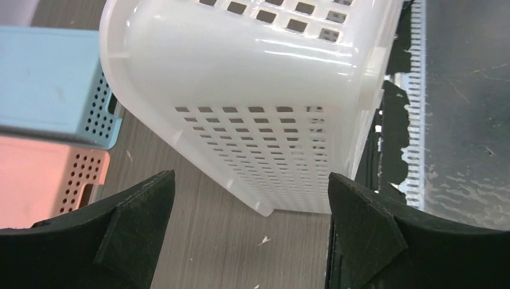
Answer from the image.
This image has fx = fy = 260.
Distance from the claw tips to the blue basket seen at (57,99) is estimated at 44.8 centimetres.
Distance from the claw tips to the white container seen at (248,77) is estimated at 6.1 centimetres.
